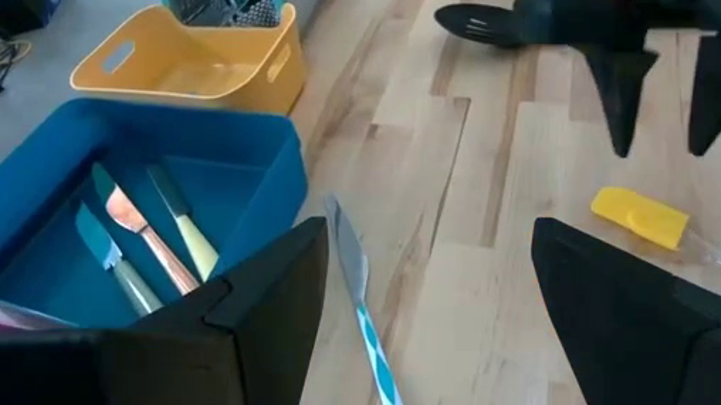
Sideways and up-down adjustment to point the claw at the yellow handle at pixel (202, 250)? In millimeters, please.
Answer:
left: 156 mm, down: 134 mm
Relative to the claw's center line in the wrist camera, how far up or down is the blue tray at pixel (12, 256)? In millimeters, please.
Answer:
down: 160 mm
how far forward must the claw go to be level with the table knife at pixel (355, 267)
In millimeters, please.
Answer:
about 193 mm
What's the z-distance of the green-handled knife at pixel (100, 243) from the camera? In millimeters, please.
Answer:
about 387 mm
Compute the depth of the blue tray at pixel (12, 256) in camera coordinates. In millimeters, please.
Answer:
about 394 mm
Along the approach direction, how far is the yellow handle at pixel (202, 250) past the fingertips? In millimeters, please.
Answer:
about 211 mm
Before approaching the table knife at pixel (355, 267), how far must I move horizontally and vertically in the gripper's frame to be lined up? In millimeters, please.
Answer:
left: 36 mm, down: 137 mm
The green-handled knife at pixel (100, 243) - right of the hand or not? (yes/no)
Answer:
no
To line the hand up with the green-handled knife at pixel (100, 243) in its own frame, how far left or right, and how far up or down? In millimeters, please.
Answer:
left: 257 mm, down: 147 mm
